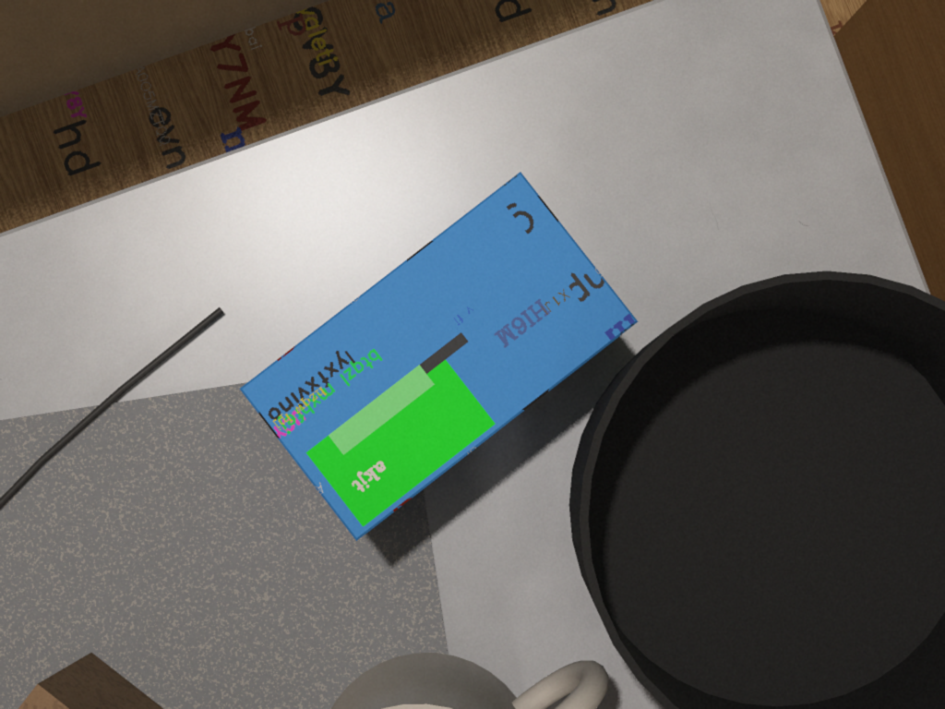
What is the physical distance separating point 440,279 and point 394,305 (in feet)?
0.062

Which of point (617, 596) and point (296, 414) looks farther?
point (617, 596)

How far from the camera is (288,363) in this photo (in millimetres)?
535

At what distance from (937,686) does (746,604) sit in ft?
0.266

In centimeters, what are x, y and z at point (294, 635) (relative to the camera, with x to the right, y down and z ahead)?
(-7.1, 11.3, 60.2)

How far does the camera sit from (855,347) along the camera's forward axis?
606 mm

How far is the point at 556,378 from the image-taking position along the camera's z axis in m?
0.534

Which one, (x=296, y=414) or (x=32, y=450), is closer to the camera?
(x=296, y=414)

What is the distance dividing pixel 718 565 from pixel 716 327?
9.5 cm

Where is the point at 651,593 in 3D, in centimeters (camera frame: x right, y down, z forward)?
(7.1, 9.5, 60.1)

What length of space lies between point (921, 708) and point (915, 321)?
0.140 metres

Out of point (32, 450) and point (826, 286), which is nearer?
point (826, 286)

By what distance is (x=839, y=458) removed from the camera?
23.76 inches

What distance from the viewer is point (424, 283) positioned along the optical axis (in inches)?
21.11

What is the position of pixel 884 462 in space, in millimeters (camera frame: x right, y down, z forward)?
(165, 43, 603)

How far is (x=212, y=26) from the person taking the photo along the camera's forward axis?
1258 millimetres

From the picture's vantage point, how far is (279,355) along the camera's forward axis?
610 millimetres

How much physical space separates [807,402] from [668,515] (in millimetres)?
72

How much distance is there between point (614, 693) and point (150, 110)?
843mm

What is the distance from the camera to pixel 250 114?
1.295 metres

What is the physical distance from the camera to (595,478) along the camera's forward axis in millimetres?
603
